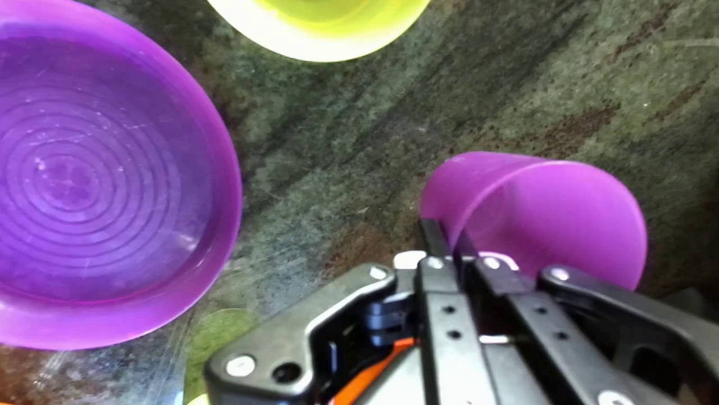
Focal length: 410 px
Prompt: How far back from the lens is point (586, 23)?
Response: 25.6 centimetres.

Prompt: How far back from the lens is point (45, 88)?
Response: 20.9 centimetres.

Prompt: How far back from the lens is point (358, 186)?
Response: 26.1 centimetres.

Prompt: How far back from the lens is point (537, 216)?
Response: 19.9 centimetres.

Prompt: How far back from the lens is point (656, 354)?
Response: 9.8 centimetres.

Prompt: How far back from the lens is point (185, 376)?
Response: 27.9 centimetres.

